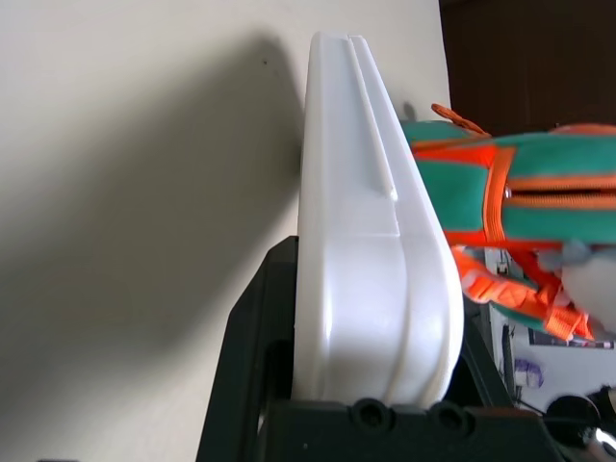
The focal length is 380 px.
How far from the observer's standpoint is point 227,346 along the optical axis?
8.1 cm

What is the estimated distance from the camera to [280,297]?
9.3 cm

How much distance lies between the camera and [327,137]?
0.108 metres

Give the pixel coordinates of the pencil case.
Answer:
(460, 192)

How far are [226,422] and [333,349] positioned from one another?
23 mm

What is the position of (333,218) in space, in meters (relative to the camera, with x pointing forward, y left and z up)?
(0.083, -0.006, 0.003)

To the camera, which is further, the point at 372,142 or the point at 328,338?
the point at 372,142

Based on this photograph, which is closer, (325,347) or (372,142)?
(325,347)

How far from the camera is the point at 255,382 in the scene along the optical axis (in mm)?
74

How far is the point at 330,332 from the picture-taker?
0.069 metres

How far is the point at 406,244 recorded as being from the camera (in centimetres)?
7.9

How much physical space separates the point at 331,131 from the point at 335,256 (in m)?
0.049

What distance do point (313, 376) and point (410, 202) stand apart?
45 mm

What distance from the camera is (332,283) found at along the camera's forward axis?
72mm

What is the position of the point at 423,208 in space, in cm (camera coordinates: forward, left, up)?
(8.8, -2.7, 0.6)

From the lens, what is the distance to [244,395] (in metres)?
0.071
